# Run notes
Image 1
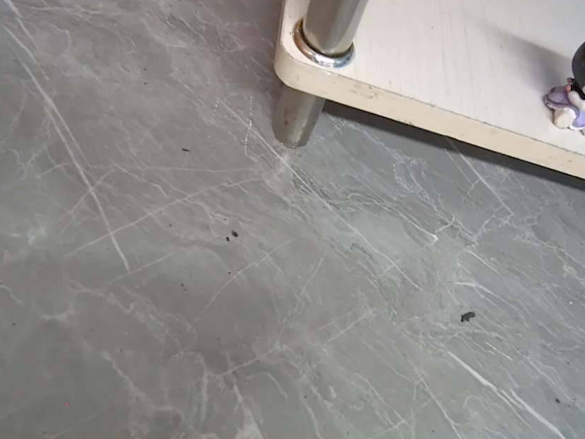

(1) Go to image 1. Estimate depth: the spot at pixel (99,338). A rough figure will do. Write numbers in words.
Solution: eight inches
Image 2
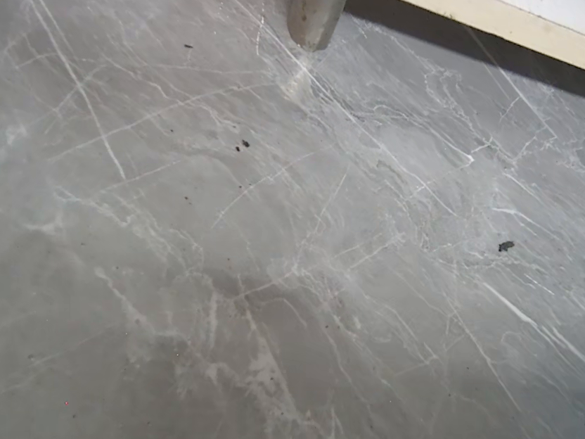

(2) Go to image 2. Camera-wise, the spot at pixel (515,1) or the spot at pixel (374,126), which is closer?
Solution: the spot at pixel (515,1)
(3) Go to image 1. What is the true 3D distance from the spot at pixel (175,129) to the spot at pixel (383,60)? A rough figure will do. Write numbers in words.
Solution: five inches
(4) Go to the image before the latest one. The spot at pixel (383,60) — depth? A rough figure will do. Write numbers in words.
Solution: nine inches
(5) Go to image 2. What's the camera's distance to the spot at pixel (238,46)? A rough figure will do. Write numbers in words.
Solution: nine inches
